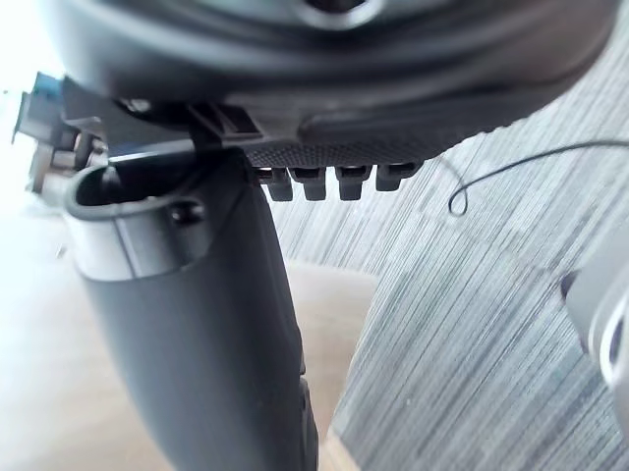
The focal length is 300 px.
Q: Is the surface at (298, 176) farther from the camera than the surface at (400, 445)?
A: nope
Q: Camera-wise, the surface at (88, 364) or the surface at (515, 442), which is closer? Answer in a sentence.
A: When the surface at (88, 364) and the surface at (515, 442) are compared by distance to the camera, the closer is the surface at (88, 364).
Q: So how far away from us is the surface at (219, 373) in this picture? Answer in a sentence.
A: The surface at (219, 373) appears at a camera distance of 6.2 centimetres.
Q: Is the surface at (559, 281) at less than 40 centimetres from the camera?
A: nope
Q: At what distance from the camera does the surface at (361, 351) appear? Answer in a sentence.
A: In this image, the depth of the surface at (361, 351) is roughly 79.0 centimetres.
